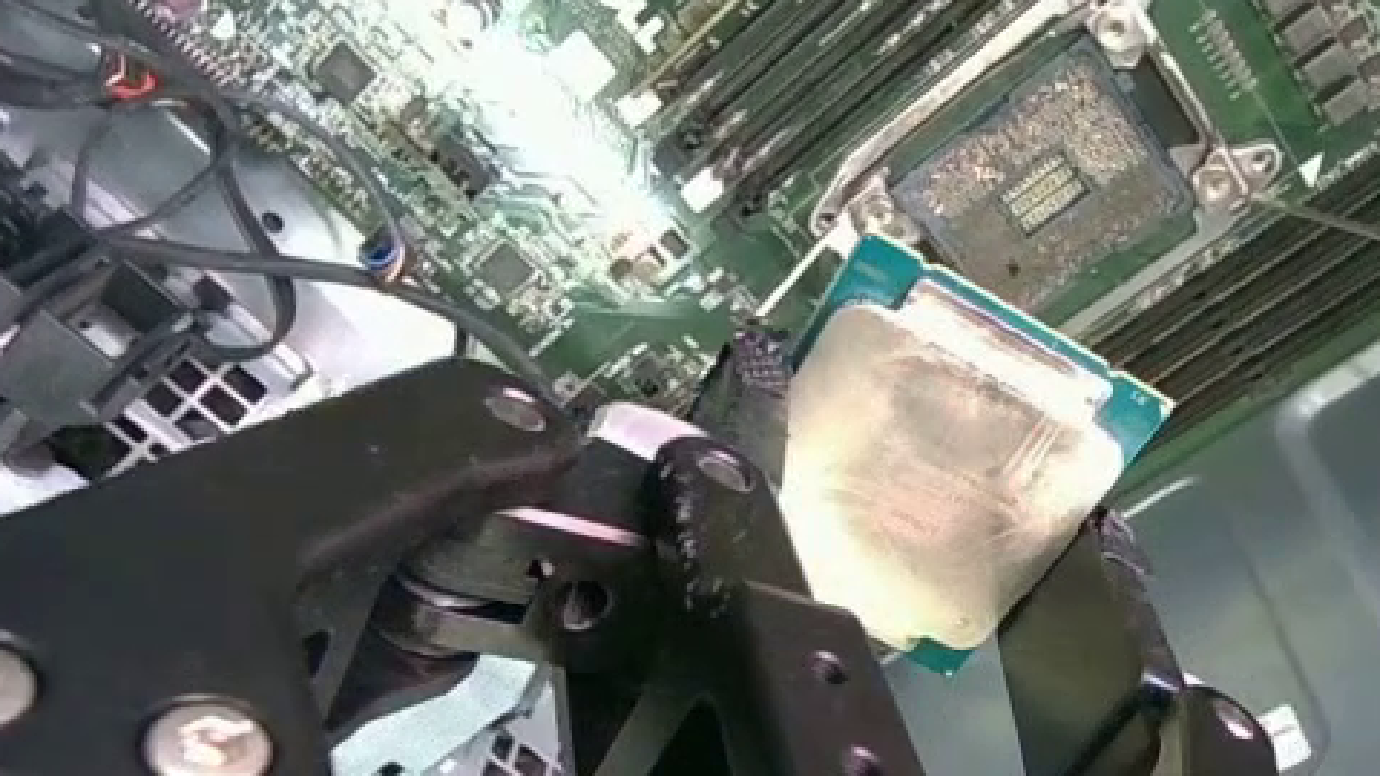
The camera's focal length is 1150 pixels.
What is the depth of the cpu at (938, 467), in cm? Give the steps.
Real size ≈ 4.2 cm
Opposite edges: (792, 380), (1066, 544)
Size in pixels = √((1066 - 792)² + (544 - 380)²) = 319 px
Depth = focal length · real size / size in pixels = 1150 · 4.2 / 319 = 15.1 cm
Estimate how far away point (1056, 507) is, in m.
0.146
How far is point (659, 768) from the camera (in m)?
0.093
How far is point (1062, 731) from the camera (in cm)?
13.4
